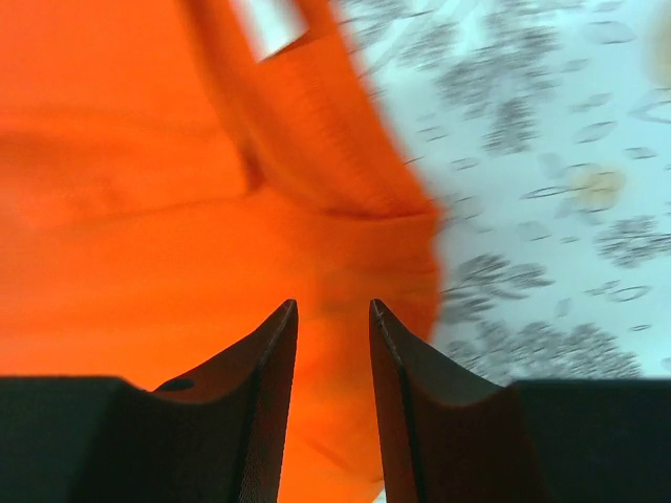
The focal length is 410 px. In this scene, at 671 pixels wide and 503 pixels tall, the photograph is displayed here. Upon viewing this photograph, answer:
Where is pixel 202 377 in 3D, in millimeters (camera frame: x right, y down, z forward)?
(-26, 23, 79)

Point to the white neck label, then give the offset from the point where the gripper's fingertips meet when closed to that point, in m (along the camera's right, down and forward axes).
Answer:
[275,22], offset (-0.020, -0.102, -0.004)

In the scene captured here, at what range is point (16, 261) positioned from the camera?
22.4 centimetres

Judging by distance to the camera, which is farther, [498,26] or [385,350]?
[498,26]

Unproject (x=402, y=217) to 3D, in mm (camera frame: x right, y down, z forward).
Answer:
(25, -15, 158)

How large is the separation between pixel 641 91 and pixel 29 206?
258 millimetres

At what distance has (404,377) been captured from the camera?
80 mm

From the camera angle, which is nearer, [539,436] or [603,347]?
[539,436]

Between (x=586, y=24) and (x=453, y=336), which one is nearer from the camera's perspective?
(x=586, y=24)

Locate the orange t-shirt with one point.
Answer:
(136, 178)

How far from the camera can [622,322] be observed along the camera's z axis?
149 millimetres

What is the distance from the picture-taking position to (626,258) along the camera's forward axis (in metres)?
0.140

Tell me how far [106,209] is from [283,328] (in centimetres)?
12.7

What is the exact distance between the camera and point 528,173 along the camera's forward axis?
0.140m

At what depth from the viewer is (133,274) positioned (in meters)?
0.198

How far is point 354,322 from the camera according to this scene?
179mm

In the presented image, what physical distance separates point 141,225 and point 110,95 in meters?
0.056

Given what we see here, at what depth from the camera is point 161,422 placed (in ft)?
0.142

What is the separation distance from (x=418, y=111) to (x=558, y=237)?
2.61 inches
